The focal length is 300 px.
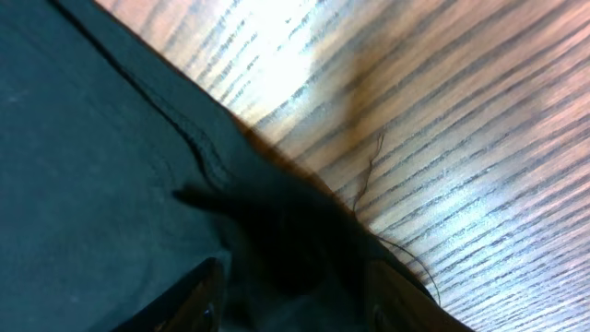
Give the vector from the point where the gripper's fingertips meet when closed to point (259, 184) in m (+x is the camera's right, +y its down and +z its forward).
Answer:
(-0.012, -0.028, 0.015)

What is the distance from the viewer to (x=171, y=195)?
0.116m

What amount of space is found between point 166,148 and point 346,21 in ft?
0.248

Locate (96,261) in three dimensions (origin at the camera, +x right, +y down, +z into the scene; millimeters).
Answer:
(-89, 44, 134)

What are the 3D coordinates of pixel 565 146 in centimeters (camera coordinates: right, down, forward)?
(8.4, -0.6, 9.1)

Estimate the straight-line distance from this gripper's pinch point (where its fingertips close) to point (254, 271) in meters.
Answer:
0.030

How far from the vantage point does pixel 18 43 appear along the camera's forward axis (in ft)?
0.345

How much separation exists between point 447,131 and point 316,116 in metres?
0.042

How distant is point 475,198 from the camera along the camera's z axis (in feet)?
0.331

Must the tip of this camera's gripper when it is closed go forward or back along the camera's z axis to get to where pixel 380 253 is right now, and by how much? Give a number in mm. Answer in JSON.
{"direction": "forward", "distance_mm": 19}

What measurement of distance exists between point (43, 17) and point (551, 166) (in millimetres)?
175

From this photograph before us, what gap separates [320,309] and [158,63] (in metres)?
0.113

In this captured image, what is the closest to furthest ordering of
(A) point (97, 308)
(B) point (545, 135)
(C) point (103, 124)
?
(B) point (545, 135), (C) point (103, 124), (A) point (97, 308)

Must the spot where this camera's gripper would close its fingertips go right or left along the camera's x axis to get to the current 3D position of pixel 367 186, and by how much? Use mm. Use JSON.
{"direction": "right", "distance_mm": 27}

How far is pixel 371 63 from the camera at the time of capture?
92 mm

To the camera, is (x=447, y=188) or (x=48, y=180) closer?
(x=447, y=188)

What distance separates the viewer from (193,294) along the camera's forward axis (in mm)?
70

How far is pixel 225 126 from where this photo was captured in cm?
10.6

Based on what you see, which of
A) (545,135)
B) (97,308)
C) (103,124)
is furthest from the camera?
(97,308)

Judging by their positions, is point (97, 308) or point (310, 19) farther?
point (97, 308)

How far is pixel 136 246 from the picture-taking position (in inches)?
5.04

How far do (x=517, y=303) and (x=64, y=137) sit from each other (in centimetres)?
18.5

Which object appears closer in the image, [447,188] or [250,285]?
[447,188]

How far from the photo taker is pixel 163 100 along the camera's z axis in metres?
0.106

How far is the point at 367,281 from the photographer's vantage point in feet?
0.303

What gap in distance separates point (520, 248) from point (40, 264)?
0.203 metres

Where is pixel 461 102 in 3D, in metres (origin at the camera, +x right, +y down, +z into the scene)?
(0.052, -0.019, 0.091)
